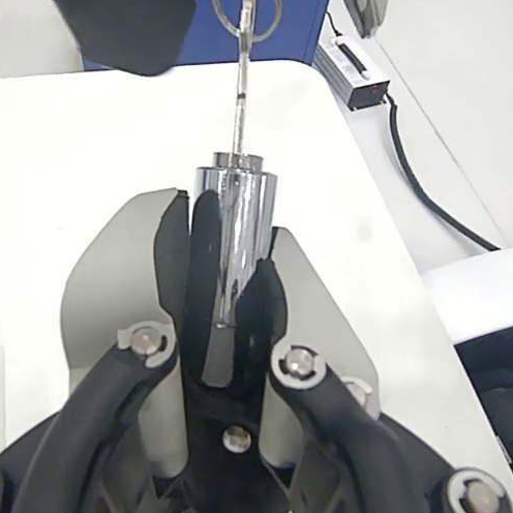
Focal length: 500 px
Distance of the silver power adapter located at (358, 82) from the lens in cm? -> Looks like 147.2 cm.
